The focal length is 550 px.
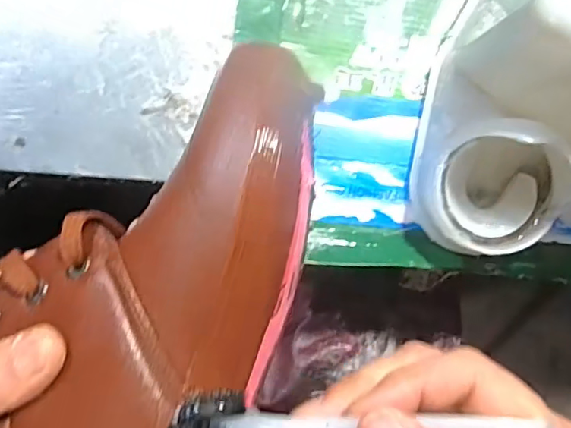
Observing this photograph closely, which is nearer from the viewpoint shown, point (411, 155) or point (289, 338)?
point (411, 155)

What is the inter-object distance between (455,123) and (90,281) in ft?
0.764

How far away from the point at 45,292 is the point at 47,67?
0.689ft

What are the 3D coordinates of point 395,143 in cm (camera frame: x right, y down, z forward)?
(8.2, -5.2, 38.9)

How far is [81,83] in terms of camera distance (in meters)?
0.402

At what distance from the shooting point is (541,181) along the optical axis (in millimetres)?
363

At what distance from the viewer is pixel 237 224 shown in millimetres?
228

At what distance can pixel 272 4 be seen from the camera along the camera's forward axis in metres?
0.387

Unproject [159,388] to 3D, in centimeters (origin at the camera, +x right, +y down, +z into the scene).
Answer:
(-4.7, 6.8, 22.9)

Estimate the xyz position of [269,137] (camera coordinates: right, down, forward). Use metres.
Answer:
(-0.005, -0.032, 0.232)

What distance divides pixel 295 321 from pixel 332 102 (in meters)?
0.214

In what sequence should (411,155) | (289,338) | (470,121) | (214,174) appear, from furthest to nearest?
1. (289,338)
2. (411,155)
3. (470,121)
4. (214,174)

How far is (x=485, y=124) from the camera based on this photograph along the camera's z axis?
12.75 inches

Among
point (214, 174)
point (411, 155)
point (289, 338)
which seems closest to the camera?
point (214, 174)

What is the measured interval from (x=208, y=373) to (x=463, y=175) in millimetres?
218

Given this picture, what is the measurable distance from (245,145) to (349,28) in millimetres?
199

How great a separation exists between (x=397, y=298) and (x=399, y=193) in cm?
15.6

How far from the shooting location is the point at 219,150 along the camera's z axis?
0.236 metres

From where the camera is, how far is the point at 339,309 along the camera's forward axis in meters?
0.510

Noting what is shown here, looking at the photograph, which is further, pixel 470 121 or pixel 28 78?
pixel 28 78

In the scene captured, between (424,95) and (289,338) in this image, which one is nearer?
(424,95)

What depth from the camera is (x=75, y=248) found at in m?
0.246

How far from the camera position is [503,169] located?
1.219 ft
